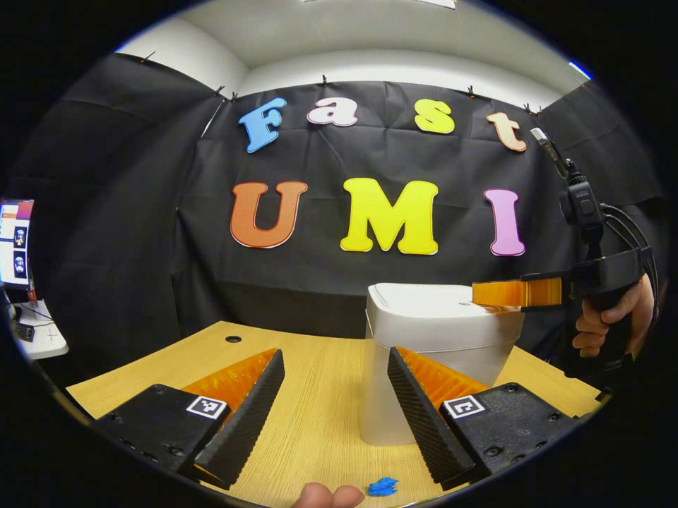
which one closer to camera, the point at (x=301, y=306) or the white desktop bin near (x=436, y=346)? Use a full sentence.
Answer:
Of the two, the point at (x=301, y=306) and the white desktop bin near (x=436, y=346), the one nearest the camera is the white desktop bin near (x=436, y=346).
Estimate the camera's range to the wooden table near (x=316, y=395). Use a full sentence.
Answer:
The distance between the camera and the wooden table near (x=316, y=395) comes out to 37.1 cm.
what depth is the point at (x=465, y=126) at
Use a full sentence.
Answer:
The distance between the lens and the point at (x=465, y=126) is 75.5 cm.
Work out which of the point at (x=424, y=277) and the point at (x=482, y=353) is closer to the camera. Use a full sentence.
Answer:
Weighing the point at (x=424, y=277) against the point at (x=482, y=353) for camera distance, the nearer is the point at (x=482, y=353).
